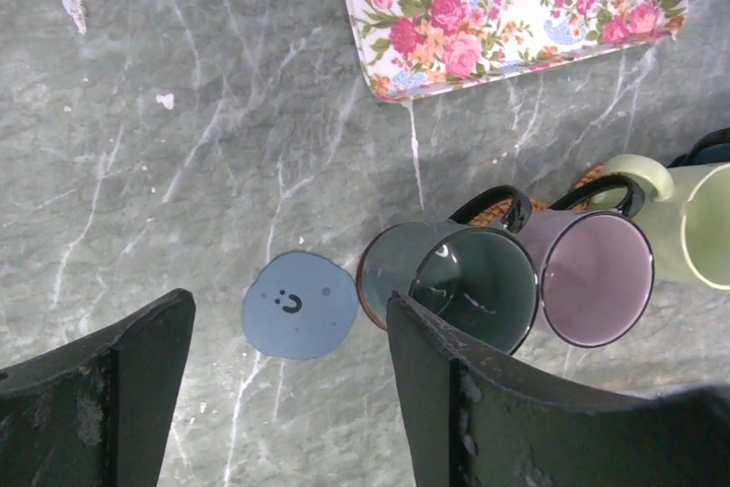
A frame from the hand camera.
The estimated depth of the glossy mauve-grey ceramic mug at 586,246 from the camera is 12.9 inches.
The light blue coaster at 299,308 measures 3.3 inches across.
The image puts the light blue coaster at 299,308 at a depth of 13.1 inches.
